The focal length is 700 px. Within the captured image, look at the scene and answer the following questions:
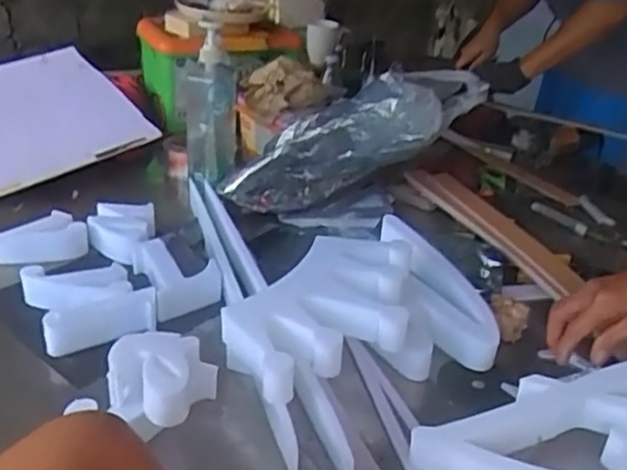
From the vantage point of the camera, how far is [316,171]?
1121 millimetres

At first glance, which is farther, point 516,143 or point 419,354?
point 516,143

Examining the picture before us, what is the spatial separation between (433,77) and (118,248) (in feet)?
1.689

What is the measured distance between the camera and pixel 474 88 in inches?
39.42

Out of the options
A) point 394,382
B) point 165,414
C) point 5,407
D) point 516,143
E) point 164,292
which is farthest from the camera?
point 516,143

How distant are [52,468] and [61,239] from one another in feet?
1.842

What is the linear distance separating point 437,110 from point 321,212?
0.246 m

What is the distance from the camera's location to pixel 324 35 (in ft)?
6.634

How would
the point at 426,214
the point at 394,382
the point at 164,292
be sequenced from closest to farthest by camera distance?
the point at 394,382 → the point at 164,292 → the point at 426,214

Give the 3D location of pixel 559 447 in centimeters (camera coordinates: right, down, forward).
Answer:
(24.4, 21.1, 69.3)

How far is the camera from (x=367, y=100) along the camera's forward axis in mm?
1012

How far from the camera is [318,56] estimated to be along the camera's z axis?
207.8cm

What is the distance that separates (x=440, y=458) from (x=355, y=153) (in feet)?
1.668

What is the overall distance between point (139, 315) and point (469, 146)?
0.842 m

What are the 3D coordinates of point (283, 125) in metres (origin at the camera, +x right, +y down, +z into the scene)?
(-0.051, -0.191, 1.214)

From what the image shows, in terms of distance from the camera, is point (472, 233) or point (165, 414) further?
point (472, 233)

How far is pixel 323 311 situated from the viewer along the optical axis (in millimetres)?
755

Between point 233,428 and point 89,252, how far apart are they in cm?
40.2

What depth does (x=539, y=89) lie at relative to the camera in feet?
5.442

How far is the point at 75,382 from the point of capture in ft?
2.489

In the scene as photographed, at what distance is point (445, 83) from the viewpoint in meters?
1.019

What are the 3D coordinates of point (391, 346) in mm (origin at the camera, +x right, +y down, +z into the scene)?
(83, 118, 739)
